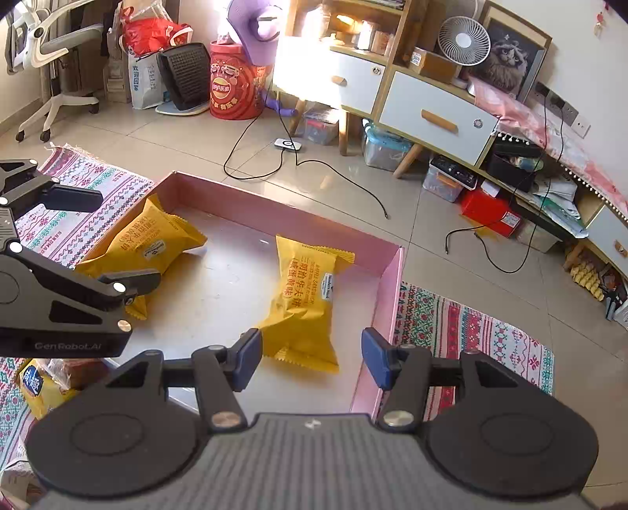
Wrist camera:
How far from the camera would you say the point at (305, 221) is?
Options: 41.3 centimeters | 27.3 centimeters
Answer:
27.3 centimeters
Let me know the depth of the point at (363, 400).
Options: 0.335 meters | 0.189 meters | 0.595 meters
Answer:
0.189 meters
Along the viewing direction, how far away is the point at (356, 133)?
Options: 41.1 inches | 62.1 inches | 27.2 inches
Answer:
41.1 inches
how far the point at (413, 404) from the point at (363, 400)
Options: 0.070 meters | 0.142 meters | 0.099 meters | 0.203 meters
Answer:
0.142 meters
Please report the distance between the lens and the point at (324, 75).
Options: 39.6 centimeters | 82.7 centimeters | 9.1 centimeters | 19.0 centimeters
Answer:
82.7 centimeters
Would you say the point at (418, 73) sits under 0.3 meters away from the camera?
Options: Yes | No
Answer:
No
